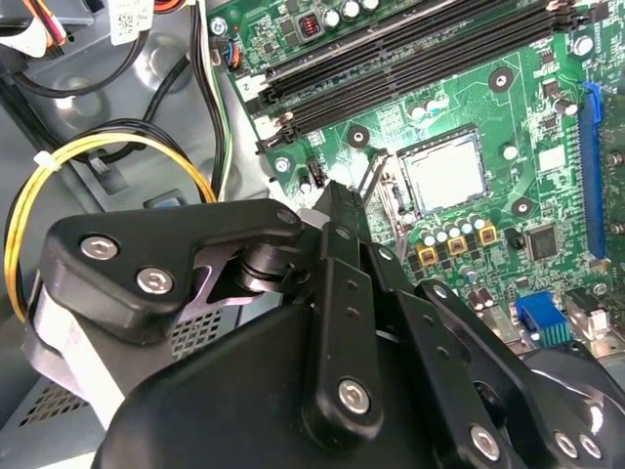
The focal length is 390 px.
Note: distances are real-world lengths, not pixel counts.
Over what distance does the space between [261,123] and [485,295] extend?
0.589ft

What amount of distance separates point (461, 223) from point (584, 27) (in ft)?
0.359

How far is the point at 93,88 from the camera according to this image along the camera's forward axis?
139 mm

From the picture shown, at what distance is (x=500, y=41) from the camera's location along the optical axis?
179 millimetres

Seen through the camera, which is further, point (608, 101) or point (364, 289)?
point (608, 101)

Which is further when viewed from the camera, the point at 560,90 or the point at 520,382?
the point at 560,90

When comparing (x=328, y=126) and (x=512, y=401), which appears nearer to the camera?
(x=512, y=401)

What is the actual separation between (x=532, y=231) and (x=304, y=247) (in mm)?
178

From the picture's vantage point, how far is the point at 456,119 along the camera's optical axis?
0.200 metres

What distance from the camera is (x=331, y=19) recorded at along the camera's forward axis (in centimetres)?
16.7

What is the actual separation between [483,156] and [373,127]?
0.207 ft

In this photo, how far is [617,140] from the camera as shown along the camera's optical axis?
0.180 m

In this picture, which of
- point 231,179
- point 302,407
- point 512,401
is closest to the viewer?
point 302,407

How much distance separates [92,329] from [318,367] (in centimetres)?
4.1

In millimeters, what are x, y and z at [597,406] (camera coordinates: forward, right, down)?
(182, 136, 83)

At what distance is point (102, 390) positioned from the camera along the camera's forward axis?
0.066m

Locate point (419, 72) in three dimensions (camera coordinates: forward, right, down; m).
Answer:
(0.185, 0.052, -0.077)

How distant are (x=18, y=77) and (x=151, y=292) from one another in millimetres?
120

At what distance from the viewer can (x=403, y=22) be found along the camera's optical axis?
167 millimetres

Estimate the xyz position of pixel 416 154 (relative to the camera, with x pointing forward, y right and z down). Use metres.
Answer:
(0.206, 0.056, -0.041)

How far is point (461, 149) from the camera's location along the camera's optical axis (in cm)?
20.3

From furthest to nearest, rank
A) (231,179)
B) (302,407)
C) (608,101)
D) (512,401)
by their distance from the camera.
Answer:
(231,179), (608,101), (512,401), (302,407)

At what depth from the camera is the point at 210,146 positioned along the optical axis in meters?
0.216
